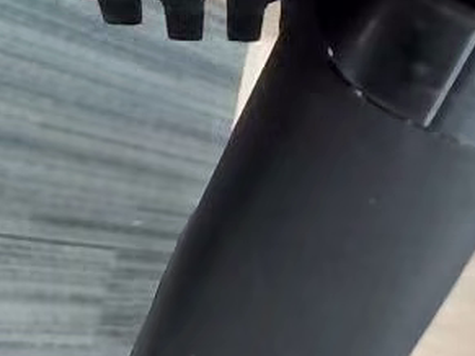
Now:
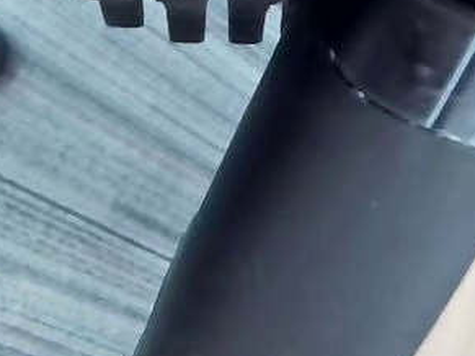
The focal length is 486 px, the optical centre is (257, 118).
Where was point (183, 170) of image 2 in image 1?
[87, 169]
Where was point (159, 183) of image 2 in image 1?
[68, 187]
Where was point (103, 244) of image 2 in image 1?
[33, 252]
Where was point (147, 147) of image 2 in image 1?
[47, 160]
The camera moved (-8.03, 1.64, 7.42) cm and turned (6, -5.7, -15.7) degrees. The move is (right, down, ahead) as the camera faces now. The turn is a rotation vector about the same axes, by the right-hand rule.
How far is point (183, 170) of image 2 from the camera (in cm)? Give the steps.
In image 1: (87, 169)
Lens distortion: small
Corrected for the turn = (87, 169) rotated by (-6, 5.7, 15.7) degrees = (123, 177)
Disparity in x = 123 - 183 = -60 px
Pixels from centre = 123 - 257 = -134 px
Depth = (focal length × move right - pixels from centre × move ahead) / disparity = (486 × (-8.03) - (-134) × 7.42) / (-60) = (-3902.58 - (-994.28)) / (-60) = -2908.3 / (-60) = 48.5 cm
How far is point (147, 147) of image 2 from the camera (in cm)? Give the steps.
In image 1: (47, 160)
Lens distortion: small
Corrected for the turn = (47, 160) rotated by (-6, 5.7, 15.7) degrees = (90, 158)
Disparity in x = 90 - 147 = -57 px
Pixels from centre = 90 - 257 = -167 px
Depth = (focal length × move right - pixels from centre × move ahead) / disparity = (486 × (-8.03) - (-167) × 7.42) / (-57) = (-3902.58 - (-1239.14)) / (-57) = -2663.44 / (-57) = 46.7 cm
